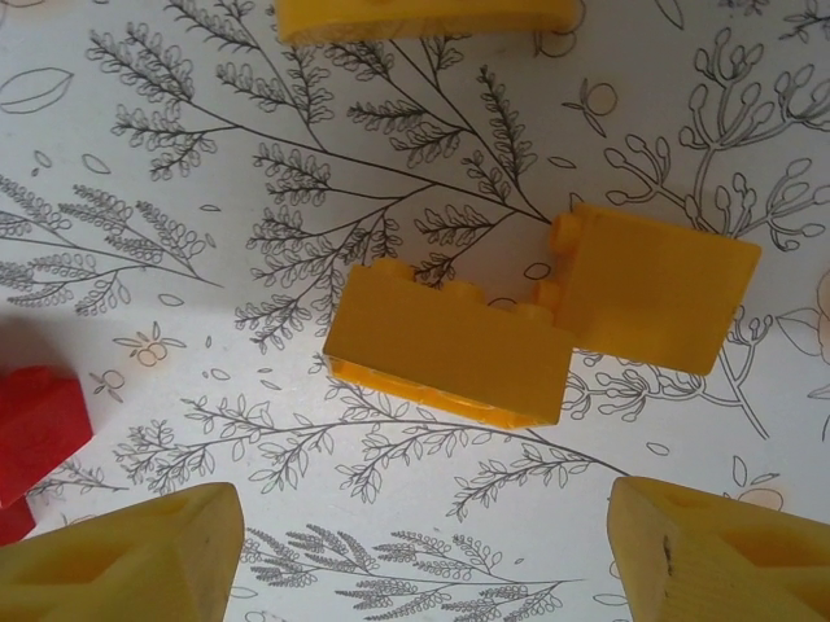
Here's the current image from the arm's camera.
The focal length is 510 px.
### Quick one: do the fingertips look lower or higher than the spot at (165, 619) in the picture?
higher

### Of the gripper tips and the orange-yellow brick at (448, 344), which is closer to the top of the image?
the orange-yellow brick at (448, 344)

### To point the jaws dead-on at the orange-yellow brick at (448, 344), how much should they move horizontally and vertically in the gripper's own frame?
5mm to the right, 24mm up

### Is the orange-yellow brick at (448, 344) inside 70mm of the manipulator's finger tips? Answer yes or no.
yes

